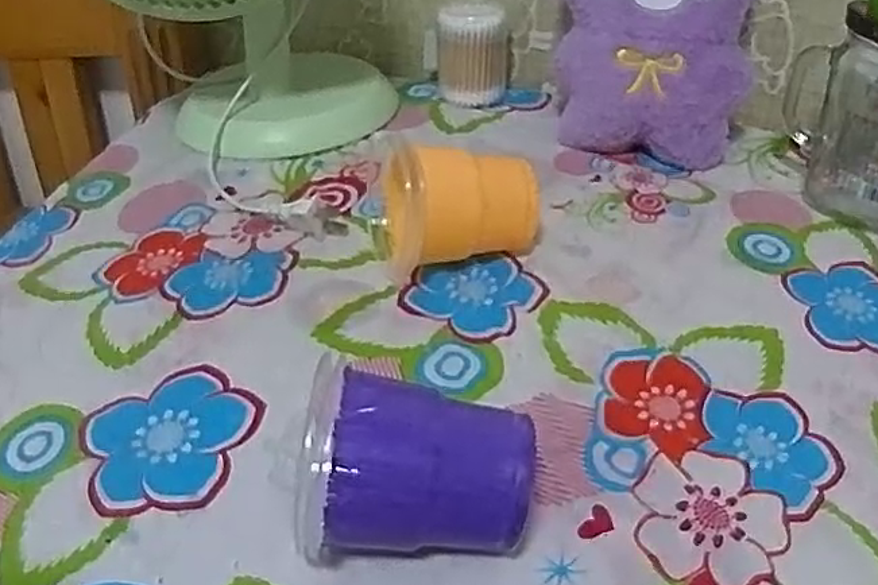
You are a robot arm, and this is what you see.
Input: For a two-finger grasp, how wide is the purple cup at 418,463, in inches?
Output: Around 3.2 inches across.
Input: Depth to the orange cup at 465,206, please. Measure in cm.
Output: Roughly 42.3 centimetres.
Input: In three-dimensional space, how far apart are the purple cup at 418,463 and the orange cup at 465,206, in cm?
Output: Around 18.5 centimetres.
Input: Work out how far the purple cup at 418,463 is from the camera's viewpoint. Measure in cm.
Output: It's about 27.9 centimetres away.
